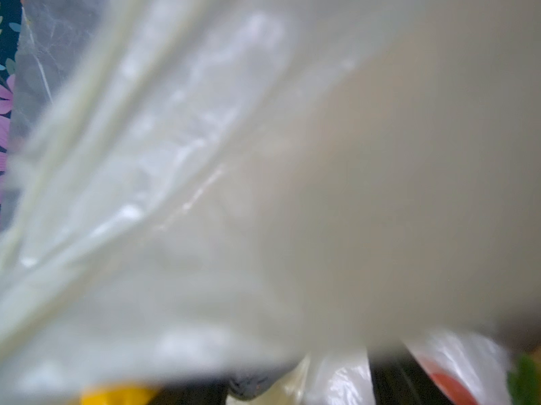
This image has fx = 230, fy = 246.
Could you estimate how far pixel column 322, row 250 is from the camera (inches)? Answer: Relative to the camera, pixel column 322, row 250 sits at a depth of 5.3 in.
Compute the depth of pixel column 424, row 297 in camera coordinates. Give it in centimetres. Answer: The z-distance from the camera to pixel column 424, row 297 is 10.8 cm.
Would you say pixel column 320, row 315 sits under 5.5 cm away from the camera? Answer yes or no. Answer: No
